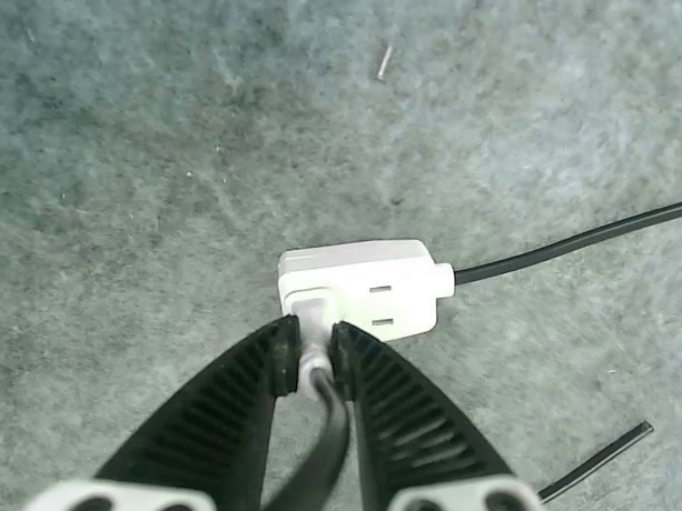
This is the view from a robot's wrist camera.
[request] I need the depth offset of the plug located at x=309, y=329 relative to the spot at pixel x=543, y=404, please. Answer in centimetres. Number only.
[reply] -6
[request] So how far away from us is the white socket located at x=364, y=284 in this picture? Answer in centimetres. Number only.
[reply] 15
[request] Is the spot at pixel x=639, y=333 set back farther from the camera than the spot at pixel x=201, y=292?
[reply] Yes
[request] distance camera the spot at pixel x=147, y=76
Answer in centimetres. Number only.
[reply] 14
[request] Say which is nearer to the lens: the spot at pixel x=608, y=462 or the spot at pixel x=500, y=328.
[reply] spot at pixel x=500, y=328
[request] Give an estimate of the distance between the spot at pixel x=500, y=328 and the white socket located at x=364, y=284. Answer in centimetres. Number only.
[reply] 7
